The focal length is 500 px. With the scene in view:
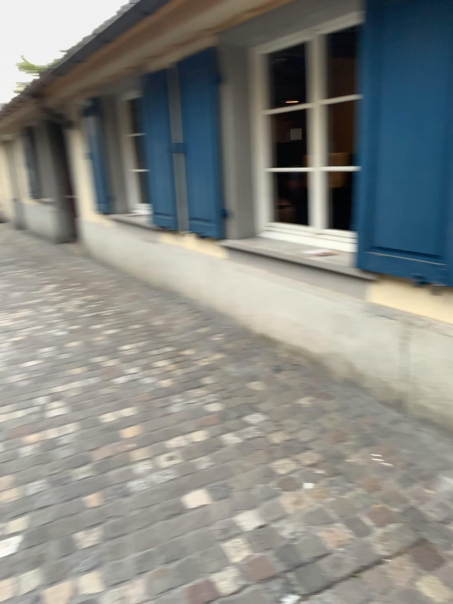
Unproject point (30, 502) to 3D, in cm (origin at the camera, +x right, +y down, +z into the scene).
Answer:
(-79, 82, 203)

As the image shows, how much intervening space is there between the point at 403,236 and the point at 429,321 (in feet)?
1.26

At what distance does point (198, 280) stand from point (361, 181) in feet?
6.47

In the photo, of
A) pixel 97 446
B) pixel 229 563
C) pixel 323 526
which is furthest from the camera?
pixel 97 446

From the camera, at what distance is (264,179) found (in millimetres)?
3516

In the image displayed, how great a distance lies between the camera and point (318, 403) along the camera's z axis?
2.62m

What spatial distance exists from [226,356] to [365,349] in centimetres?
102

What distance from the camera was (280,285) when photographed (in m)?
3.09

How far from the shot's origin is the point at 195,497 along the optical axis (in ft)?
6.53

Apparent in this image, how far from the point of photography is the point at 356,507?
1.90 m

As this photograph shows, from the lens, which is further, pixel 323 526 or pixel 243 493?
pixel 243 493

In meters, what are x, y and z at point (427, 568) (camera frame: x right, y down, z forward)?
(0.65, 0.87, 1.63)

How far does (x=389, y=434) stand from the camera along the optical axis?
2.31 m

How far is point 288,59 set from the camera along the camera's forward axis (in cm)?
315

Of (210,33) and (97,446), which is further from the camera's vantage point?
(210,33)

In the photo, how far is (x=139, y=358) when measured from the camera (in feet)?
11.0

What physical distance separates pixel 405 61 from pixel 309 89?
0.99 meters

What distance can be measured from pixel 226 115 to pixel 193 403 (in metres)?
1.91

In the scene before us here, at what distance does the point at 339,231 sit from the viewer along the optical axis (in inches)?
117

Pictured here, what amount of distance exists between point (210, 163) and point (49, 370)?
1.79 metres

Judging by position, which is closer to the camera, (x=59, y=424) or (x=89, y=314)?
(x=59, y=424)

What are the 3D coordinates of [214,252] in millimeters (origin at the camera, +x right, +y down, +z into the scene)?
(-93, -351, 3701)

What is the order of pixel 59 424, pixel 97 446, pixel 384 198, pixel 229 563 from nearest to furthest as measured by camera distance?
1. pixel 229 563
2. pixel 384 198
3. pixel 97 446
4. pixel 59 424
